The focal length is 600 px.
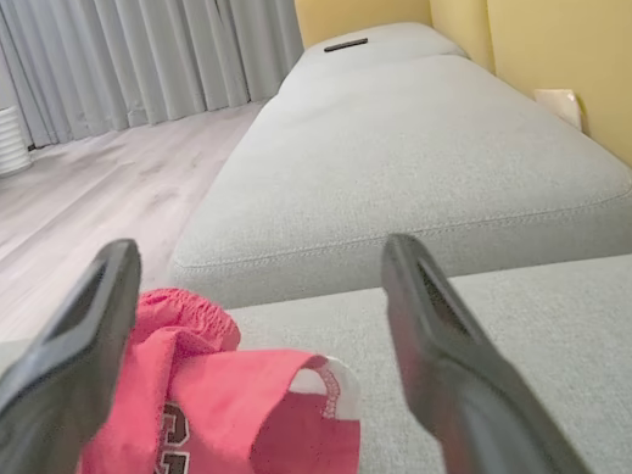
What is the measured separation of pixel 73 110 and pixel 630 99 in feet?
12.660

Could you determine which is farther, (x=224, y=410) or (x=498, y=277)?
(x=498, y=277)

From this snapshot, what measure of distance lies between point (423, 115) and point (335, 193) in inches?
11.56

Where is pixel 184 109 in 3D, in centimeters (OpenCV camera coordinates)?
(-87.8, -85.5, 390.8)

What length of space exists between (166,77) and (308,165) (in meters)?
3.299

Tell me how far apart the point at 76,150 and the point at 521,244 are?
11.250ft

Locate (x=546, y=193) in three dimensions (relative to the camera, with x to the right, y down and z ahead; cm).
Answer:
(24.0, -4.7, 65.4)

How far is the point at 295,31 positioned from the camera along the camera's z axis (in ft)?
12.118

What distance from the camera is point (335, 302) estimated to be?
0.457 m

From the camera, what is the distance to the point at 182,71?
381.7 centimetres

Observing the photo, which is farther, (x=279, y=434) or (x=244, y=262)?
(x=244, y=262)

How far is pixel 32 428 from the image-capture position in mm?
72

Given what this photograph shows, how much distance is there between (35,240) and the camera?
202.9 cm

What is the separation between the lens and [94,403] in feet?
0.275

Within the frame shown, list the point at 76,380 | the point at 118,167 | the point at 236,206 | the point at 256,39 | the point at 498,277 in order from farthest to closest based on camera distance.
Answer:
1. the point at 256,39
2. the point at 118,167
3. the point at 236,206
4. the point at 498,277
5. the point at 76,380

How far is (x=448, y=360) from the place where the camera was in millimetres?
82

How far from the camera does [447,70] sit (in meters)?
1.321

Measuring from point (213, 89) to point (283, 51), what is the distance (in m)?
0.518

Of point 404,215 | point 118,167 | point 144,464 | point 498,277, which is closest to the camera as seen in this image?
point 144,464

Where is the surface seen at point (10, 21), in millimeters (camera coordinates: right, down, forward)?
(-2029, -1435, 3734)

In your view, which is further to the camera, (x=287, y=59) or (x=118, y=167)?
(x=287, y=59)

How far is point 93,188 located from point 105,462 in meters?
2.564

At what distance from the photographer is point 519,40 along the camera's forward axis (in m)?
1.260
